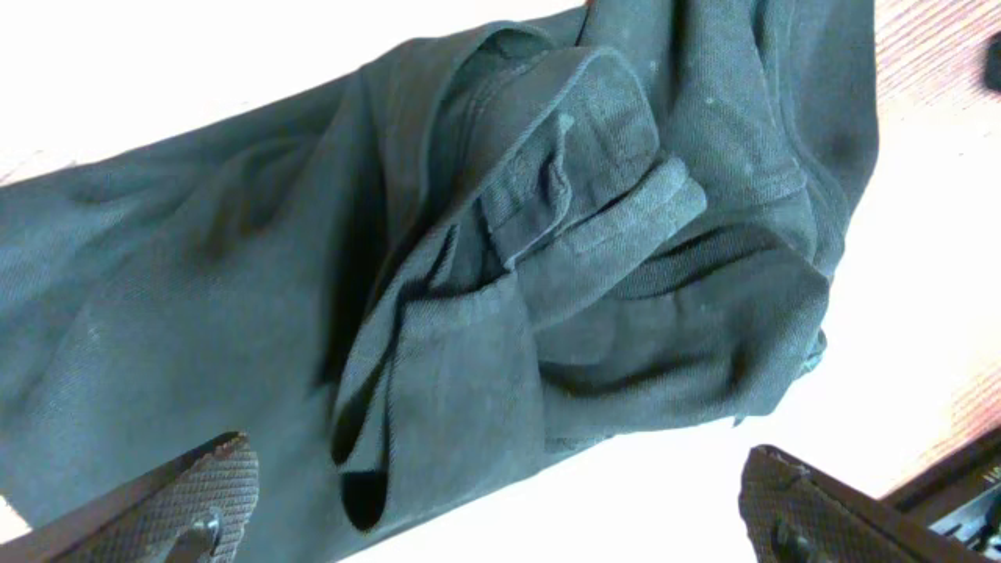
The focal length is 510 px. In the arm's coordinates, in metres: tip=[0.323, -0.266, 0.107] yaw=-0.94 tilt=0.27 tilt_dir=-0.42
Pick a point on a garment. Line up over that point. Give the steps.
Garment: pixel (466, 266)
Where the gripper would land: (432, 277)
Gap right in the image ≈ 0.009 m
Gap up in the image ≈ 0.011 m
Image right, in the arm's axes = (cos(yaw), sin(yaw)) = (cos(-0.94), sin(-0.94)) = (0.590, -0.808)
Image up, in the arm's axes = (-sin(yaw), cos(yaw)) = (0.808, 0.590)
Move = gap right · image right + gap up · image up = 0.009 · (0.590, -0.808) + 0.011 · (0.808, 0.590) = (0.014, -0.001) m
Goal = tip + move = (0.323, -0.266) + (0.014, -0.001) = (0.337, -0.267) m
Distance to move = √(0.014² + (-0.001)²) = 0.014 m
Already lined up (within 0.02 m)? 0.014 < 0.02, so yes
